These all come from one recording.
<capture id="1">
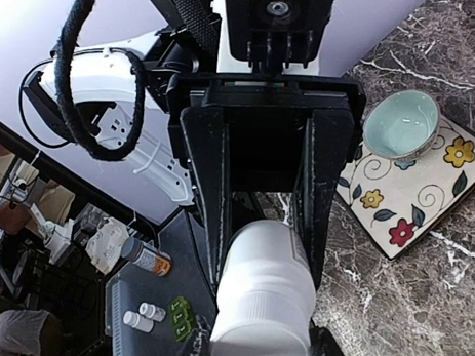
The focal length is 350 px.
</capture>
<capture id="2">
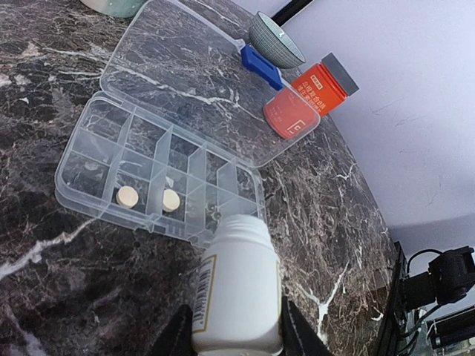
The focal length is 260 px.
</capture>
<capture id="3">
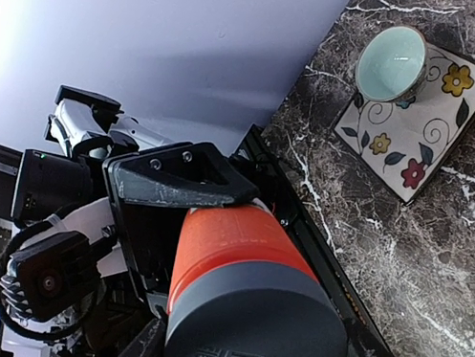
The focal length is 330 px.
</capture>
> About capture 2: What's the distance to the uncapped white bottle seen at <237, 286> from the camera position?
About 8.1 cm
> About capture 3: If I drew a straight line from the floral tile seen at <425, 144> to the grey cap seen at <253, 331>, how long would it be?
About 39.3 cm
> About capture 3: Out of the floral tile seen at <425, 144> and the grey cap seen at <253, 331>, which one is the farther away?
The floral tile
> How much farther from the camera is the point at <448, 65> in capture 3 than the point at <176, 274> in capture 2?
23.7 cm
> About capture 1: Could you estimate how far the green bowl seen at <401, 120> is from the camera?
About 47.7 cm
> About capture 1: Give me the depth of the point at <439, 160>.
About 43.9 cm
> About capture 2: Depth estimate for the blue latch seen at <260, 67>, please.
About 11.3 cm
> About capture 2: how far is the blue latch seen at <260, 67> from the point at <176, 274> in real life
About 11.2 cm
